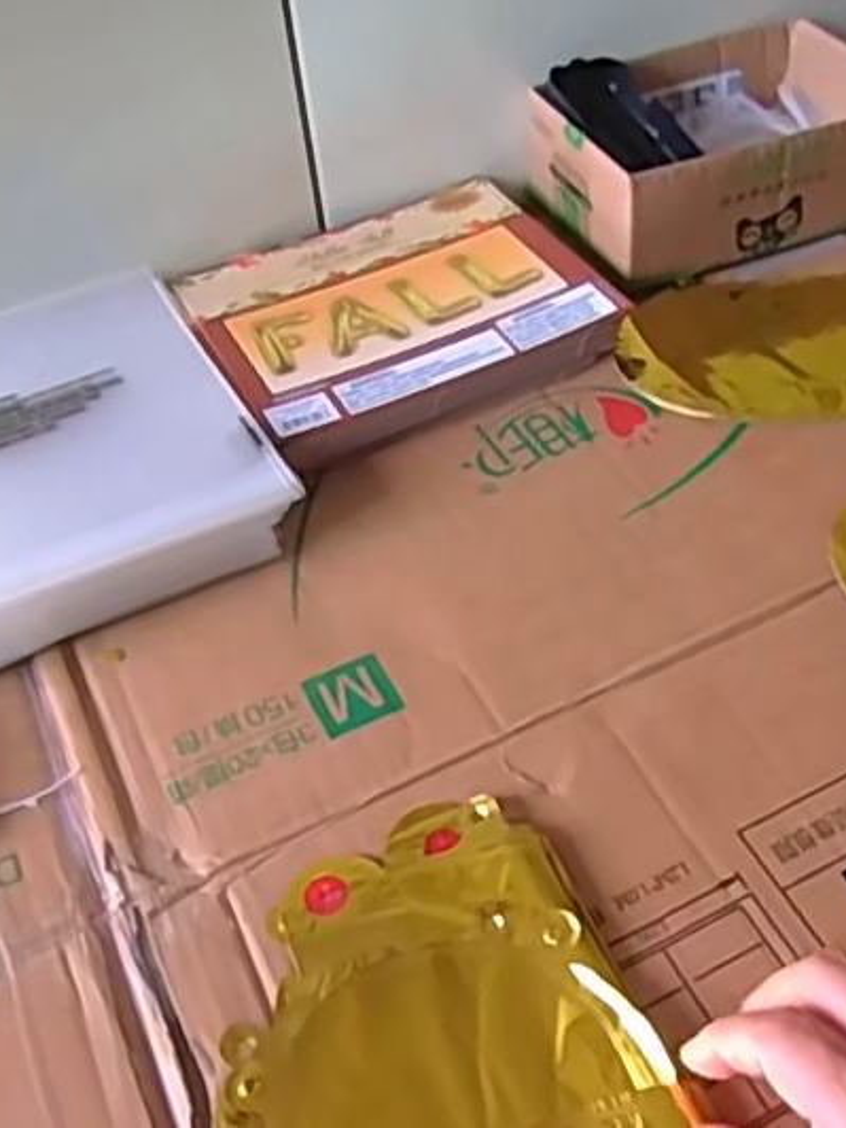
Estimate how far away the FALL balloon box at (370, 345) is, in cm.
65.1
